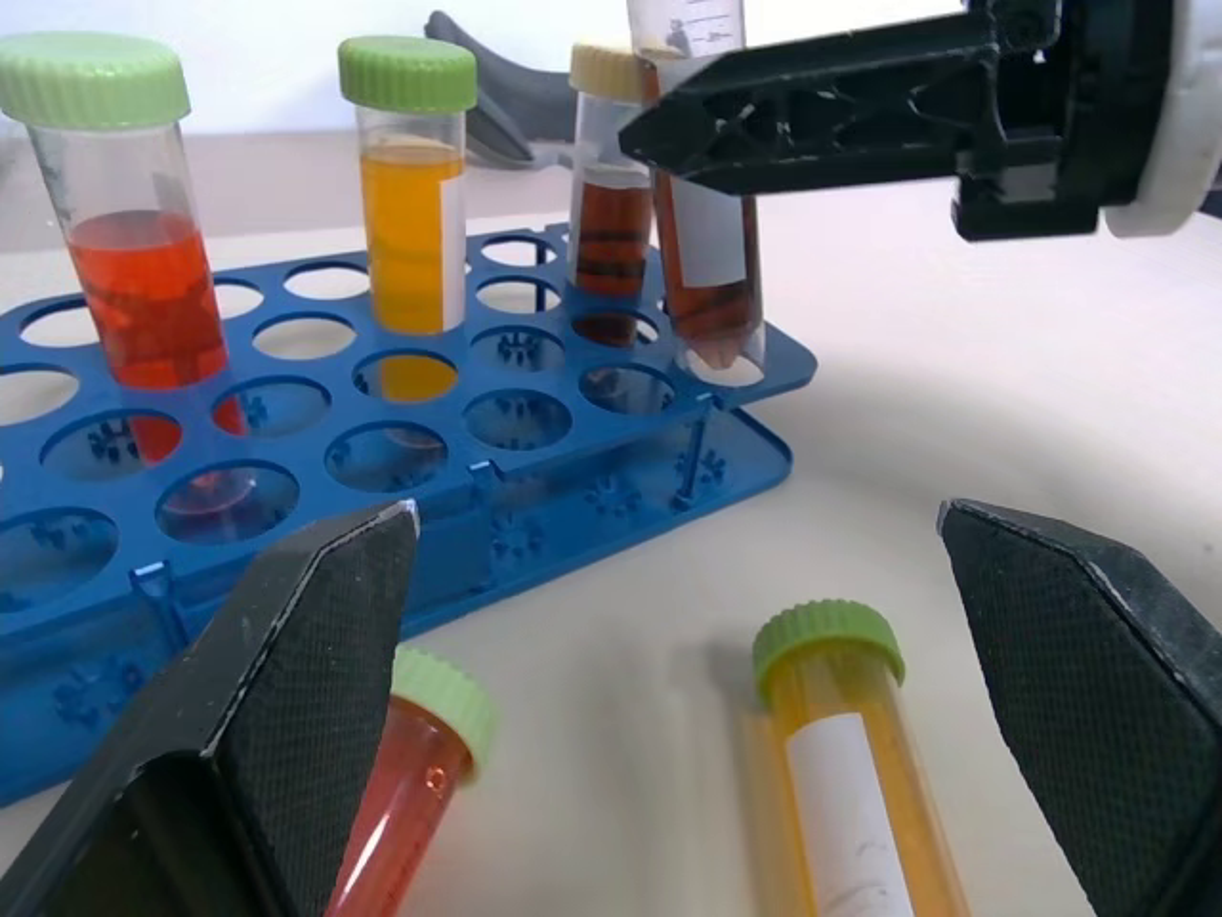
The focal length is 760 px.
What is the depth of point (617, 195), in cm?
24.5
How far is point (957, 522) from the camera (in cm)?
9.5
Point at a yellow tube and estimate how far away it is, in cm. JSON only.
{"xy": [829, 663], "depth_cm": 17.0}
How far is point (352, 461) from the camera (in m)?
0.20
